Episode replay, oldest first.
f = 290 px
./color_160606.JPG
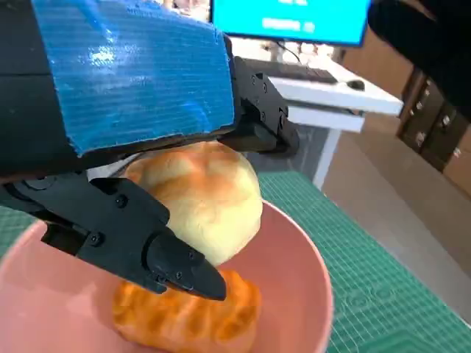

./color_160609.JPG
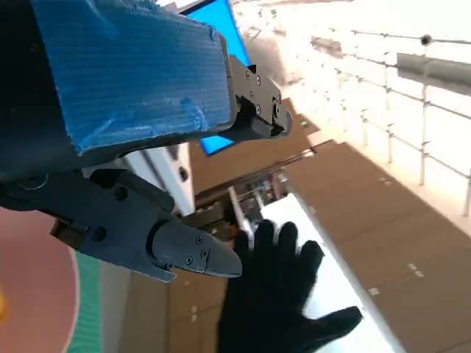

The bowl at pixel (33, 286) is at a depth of 27.8 centimeters.
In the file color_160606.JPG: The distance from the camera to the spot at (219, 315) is 18.8 centimeters.
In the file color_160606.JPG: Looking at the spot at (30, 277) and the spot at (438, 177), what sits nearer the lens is the spot at (30, 277).
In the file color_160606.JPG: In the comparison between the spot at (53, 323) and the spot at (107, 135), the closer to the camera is the spot at (107, 135).
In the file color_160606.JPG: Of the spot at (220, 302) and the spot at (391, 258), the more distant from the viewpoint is the spot at (391, 258).
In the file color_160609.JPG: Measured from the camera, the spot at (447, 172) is 287.9 centimeters away.
